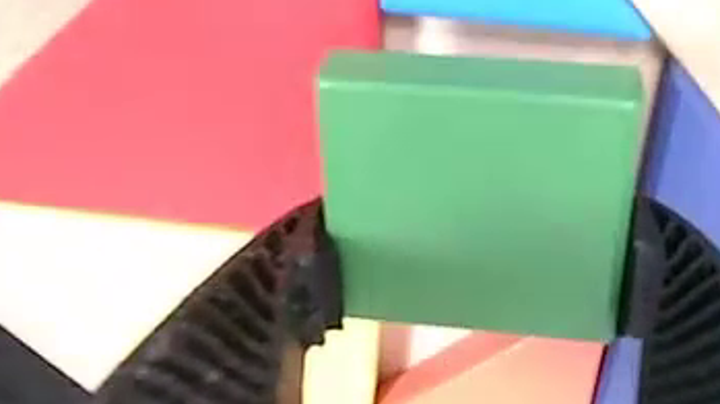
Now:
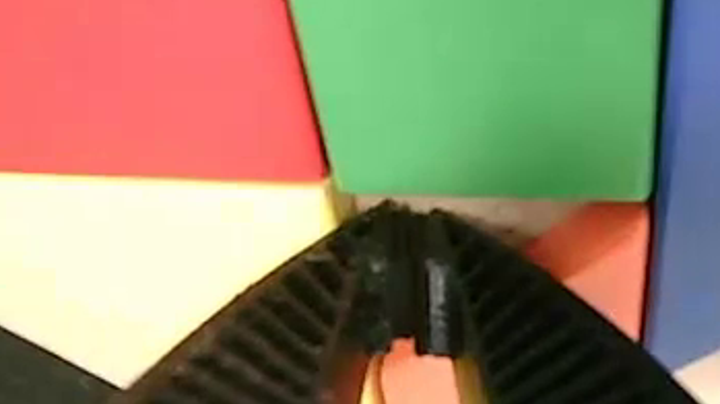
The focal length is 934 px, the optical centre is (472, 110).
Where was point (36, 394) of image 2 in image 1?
out of view
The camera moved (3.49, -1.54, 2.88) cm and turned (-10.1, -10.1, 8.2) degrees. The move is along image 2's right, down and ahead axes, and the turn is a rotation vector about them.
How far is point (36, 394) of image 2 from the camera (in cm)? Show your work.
In image 1: out of view, so can't triangulate
Depth ≈ 15.6 cm
